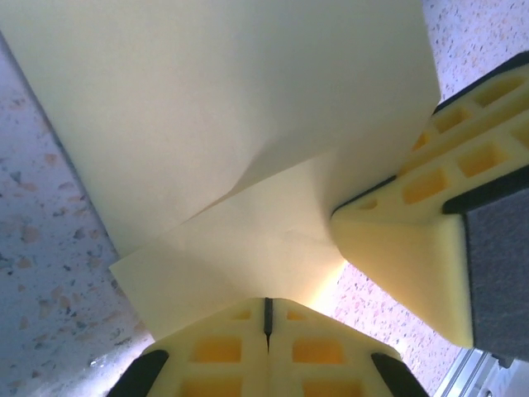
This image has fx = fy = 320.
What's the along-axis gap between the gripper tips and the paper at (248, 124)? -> 1.1 in.
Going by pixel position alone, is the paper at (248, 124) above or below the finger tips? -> Above.
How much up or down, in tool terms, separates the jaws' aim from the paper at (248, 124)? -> 1.9 in up.
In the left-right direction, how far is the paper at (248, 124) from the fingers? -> 0.3 in left.
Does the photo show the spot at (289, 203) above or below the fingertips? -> Above.
